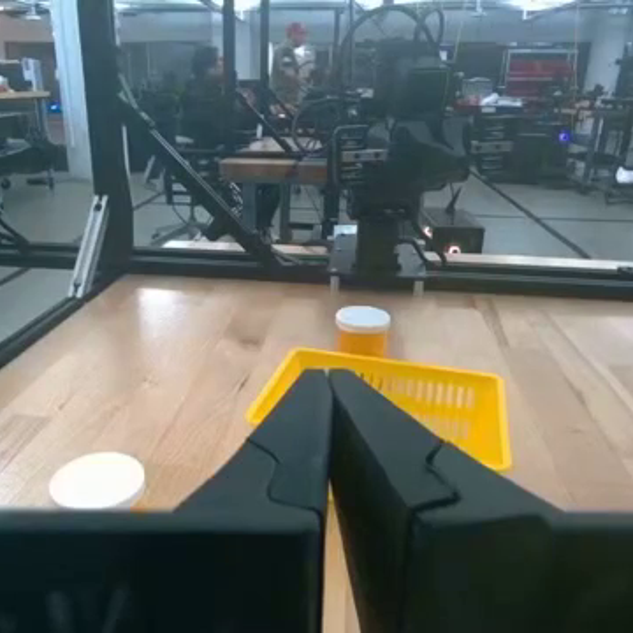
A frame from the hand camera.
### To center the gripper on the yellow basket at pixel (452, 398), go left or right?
right

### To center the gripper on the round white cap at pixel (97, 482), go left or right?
left

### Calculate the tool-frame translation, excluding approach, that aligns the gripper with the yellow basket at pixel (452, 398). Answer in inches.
right: 4.6 and down: 5.5

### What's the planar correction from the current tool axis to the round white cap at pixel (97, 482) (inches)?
left: 3.7 and down: 4.6

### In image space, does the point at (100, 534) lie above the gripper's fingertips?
no

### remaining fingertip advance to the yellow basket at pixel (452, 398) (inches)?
10.2

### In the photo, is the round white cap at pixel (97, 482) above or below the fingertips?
below

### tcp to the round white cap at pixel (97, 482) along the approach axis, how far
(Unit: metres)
0.136

